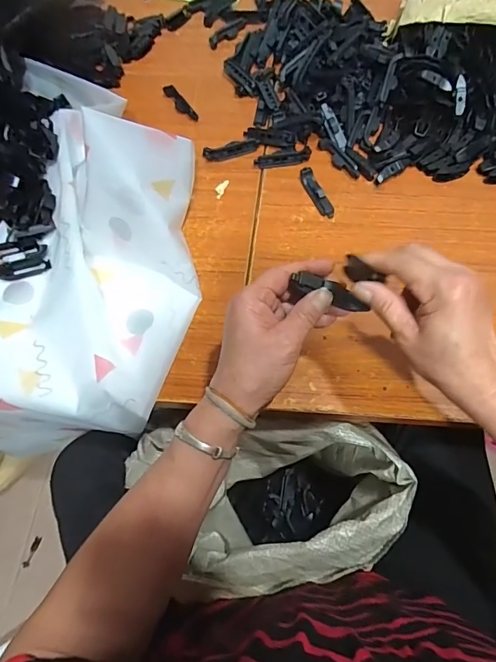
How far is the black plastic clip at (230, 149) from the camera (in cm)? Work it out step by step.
Edge pixels: (203, 156), (259, 144)
Actual size ≈ 7.8 cm
Apparent size = √((259 − 203)² + (156 − 144)²) = 57 px
Focal length ≈ 420 px
Depth = focal length × actual size ÷ apparent size = 420 × 7.8 ÷ 57 = 57.5 cm
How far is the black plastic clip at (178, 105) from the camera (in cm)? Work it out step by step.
Edge pixels: (165, 85), (195, 121)
Actual size ≈ 6.8 cm
Apparent size = √((195 − 165)² + (121 − 85)²) = 47 px
Depth = focal length × actual size ÷ apparent size = 420 × 6.8 ÷ 47 = 60.8 cm
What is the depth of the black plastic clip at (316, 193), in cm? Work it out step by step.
Edge pixels: (301, 168), (330, 218)
Actual size ≈ 7.4 cm
Apparent size = √((330 − 301)² + (218 − 168)²) = 58 px
Depth = focal length × actual size ÷ apparent size = 420 × 7.4 ÷ 58 = 53.6 cm
